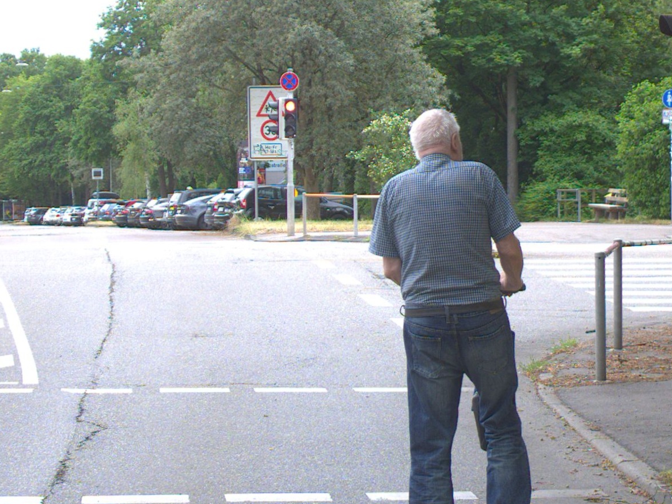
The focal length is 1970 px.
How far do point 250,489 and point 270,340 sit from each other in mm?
8273

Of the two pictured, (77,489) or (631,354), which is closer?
(77,489)

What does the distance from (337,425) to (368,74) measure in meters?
43.0

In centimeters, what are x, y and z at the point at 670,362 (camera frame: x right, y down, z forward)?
(279, 91, 1642)

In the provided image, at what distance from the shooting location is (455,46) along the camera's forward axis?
62698 millimetres

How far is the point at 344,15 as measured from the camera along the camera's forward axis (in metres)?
56.1

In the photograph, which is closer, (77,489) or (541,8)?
(77,489)

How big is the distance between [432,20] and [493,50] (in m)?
10.3

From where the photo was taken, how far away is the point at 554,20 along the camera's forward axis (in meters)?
60.7

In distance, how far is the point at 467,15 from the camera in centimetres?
6073

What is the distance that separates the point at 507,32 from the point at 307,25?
11340 millimetres

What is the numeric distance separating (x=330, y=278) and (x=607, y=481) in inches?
627

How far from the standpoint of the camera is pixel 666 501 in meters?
9.53

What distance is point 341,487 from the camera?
10.1 meters

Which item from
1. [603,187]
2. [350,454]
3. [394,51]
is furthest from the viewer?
[603,187]

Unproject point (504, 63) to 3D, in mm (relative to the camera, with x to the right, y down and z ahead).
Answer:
(5164, -5746, 60465)

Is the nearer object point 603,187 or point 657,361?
point 657,361

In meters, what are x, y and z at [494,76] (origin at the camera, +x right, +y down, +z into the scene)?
(5.27, -5.79, 65.34)

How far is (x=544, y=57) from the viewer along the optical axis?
61123 millimetres

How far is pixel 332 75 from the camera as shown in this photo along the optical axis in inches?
2015

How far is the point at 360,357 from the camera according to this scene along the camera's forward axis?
17057 millimetres

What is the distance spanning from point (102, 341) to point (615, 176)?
43.0m

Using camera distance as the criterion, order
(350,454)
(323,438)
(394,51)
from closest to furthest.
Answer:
(350,454), (323,438), (394,51)
